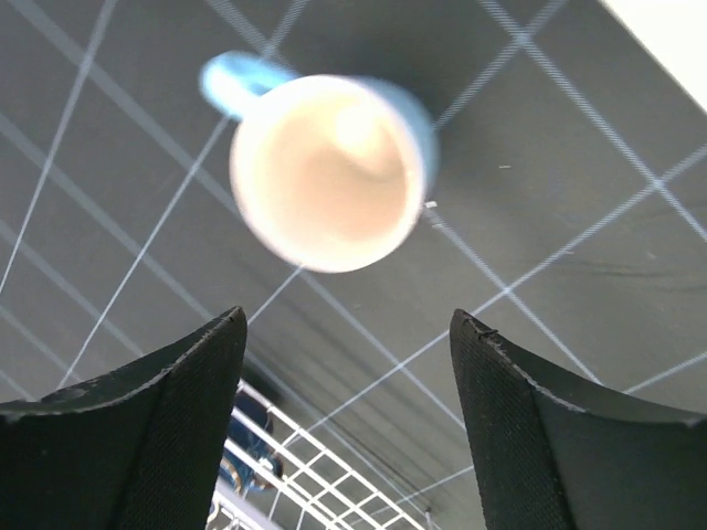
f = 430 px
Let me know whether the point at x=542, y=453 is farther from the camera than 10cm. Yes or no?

no

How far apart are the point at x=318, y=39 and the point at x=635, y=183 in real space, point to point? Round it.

Just about 20cm.

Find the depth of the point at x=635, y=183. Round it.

It's roughly 24cm from the lens.

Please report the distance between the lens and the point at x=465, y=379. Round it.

Maybe 13cm.

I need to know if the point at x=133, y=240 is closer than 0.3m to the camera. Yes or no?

no

